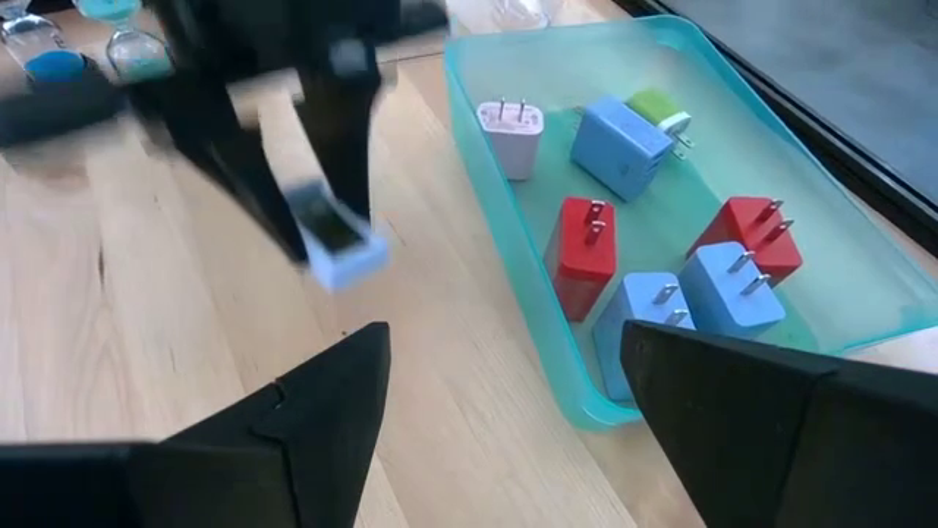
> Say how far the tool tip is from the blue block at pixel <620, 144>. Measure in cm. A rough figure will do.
23 centimeters
